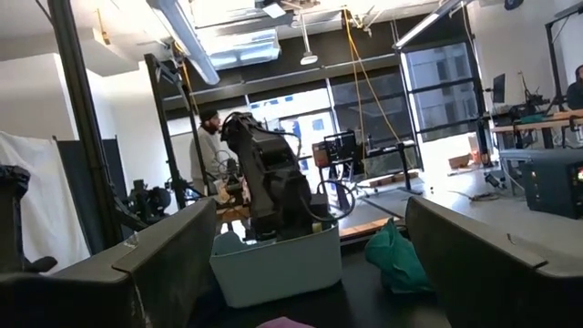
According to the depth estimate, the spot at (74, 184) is 3.42 metres from the camera.
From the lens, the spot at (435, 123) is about 5.25 metres away.
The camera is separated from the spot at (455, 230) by 0.08 metres.
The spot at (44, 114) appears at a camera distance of 3.50 metres.
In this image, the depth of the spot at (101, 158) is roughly 0.72 metres.
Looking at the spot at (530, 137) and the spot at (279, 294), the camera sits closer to the spot at (279, 294).
